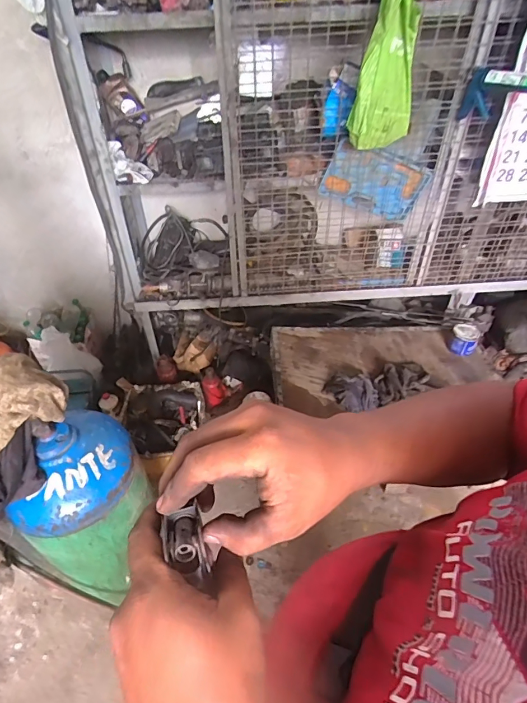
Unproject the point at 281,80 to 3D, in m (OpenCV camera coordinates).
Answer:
(0.058, -0.896, 1.374)

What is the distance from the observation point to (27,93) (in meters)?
1.556

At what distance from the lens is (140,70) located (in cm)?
153.6

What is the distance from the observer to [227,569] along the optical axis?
0.276 metres

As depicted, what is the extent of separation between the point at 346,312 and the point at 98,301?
4.246 feet

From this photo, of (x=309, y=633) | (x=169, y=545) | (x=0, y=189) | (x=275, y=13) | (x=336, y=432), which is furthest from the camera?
(x=0, y=189)

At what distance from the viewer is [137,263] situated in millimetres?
1754

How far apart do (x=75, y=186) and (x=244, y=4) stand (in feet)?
3.244

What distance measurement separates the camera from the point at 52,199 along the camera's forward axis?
1816mm

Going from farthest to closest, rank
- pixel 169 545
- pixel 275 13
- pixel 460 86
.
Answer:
pixel 460 86 > pixel 275 13 > pixel 169 545

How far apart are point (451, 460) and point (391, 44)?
1.513 m

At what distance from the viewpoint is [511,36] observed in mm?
1550

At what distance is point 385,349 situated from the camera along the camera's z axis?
5.771 ft

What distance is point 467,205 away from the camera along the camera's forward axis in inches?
68.47

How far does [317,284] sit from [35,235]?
1.351 meters

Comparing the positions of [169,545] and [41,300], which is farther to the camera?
[41,300]

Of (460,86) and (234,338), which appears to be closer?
(460,86)

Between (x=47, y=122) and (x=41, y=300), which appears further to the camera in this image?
(x=41, y=300)

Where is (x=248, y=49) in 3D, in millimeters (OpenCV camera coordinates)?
(-47, -944, 1297)

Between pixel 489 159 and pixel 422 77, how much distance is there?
39.4 centimetres

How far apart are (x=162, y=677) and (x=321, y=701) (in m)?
0.146

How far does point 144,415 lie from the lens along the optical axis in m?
1.767

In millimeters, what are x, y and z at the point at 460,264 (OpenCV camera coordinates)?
(878, -388, 1893)
